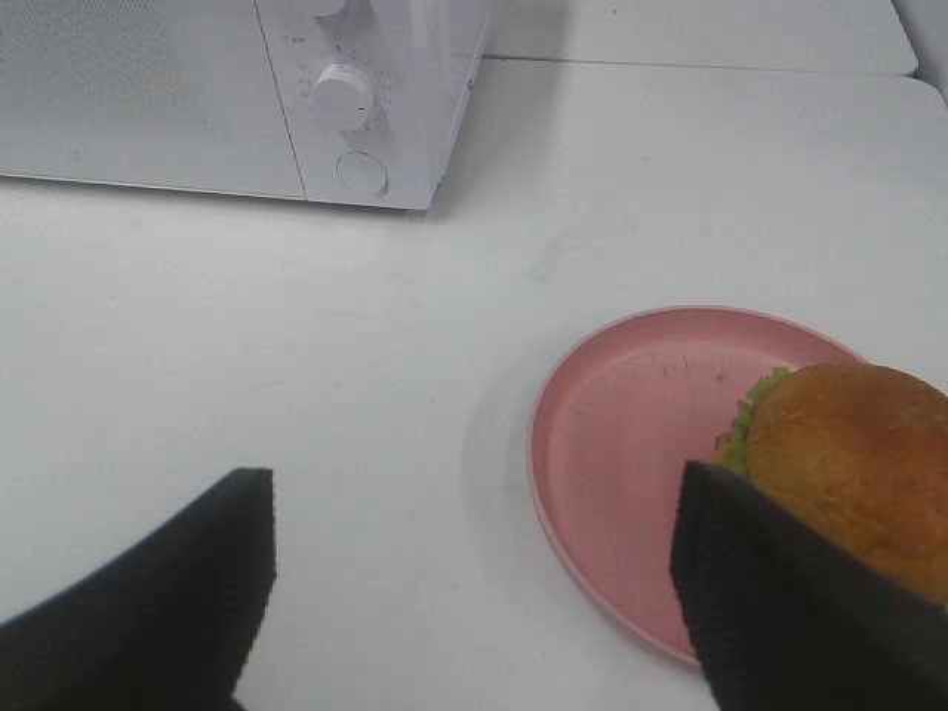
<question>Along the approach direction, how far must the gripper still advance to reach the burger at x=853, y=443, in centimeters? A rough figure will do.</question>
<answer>15 centimeters.</answer>
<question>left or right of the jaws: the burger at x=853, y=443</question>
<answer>Right.</answer>
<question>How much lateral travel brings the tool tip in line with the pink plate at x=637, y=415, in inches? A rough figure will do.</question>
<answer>4 inches right.</answer>
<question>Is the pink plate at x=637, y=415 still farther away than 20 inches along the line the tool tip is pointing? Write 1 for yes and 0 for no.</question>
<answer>0</answer>
